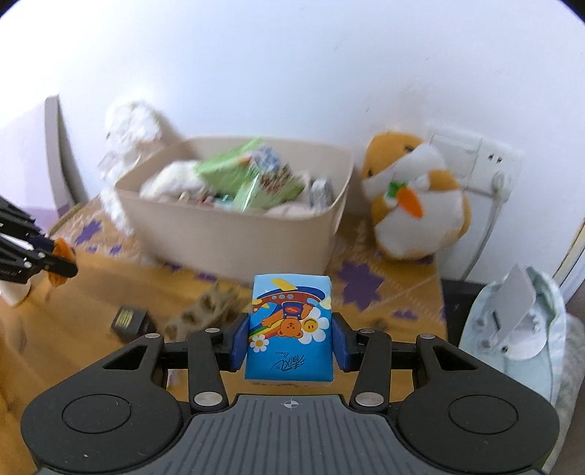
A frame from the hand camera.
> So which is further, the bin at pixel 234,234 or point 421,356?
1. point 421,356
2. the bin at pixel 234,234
2.
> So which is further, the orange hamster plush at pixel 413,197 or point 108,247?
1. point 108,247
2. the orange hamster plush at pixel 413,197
1.
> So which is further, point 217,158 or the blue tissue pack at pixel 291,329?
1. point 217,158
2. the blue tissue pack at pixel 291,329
1.
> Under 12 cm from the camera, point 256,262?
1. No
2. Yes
1.
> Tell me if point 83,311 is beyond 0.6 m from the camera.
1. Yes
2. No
2.
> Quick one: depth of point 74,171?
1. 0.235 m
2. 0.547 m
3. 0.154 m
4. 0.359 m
2.
